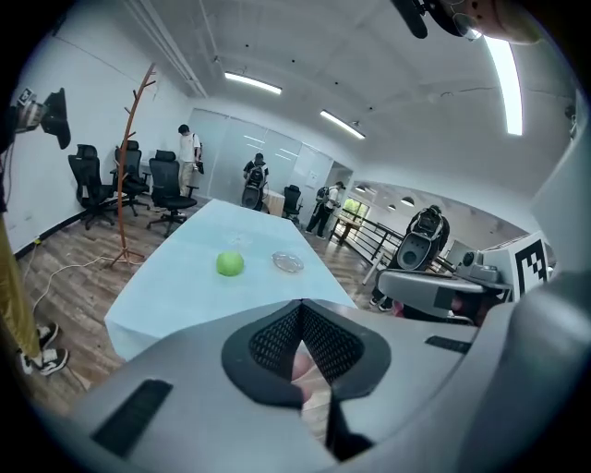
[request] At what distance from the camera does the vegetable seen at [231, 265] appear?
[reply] Approximately 44.0 centimeters.
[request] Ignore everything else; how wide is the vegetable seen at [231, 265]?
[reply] Something like 9.7 centimeters.
